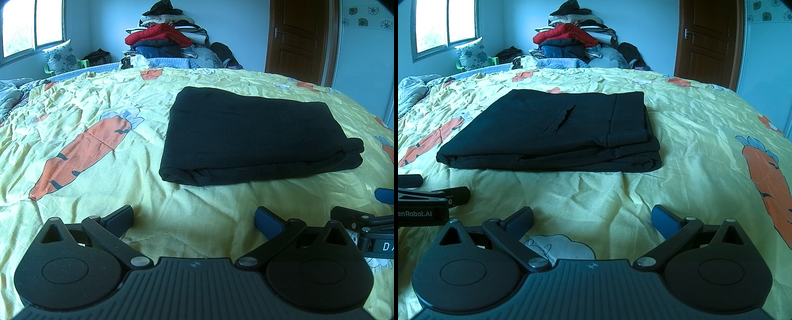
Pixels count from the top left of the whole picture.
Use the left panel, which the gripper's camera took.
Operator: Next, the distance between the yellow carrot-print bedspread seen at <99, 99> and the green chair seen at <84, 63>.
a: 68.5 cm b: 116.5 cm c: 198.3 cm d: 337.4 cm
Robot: c
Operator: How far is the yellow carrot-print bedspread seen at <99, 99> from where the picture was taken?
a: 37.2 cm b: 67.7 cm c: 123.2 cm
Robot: a
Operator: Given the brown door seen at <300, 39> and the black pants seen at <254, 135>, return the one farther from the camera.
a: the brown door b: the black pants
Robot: a
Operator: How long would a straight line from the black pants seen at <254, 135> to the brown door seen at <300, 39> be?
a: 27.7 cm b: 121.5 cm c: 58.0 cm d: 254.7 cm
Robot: d
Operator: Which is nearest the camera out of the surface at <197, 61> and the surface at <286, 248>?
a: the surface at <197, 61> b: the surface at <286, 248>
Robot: b
